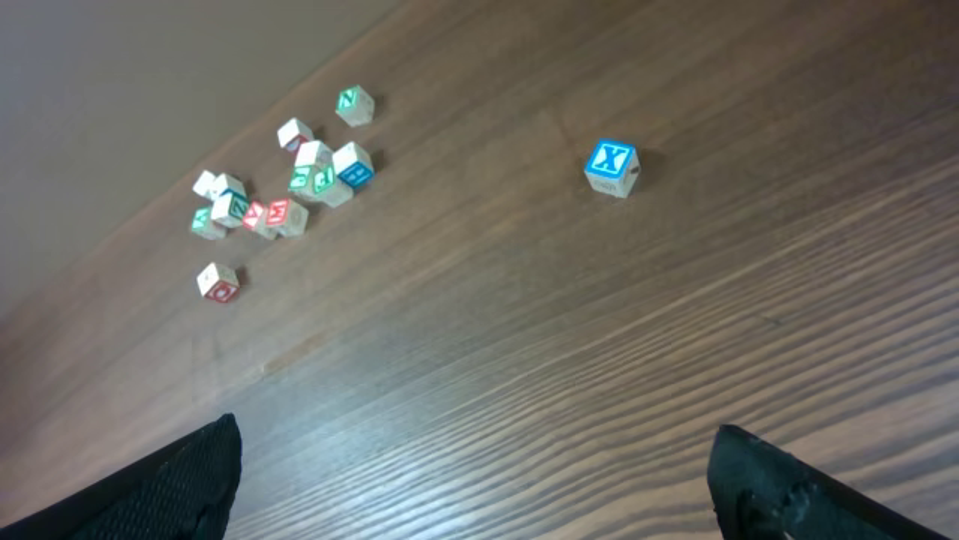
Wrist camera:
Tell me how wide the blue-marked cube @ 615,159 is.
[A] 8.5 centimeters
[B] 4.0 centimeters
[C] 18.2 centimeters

B

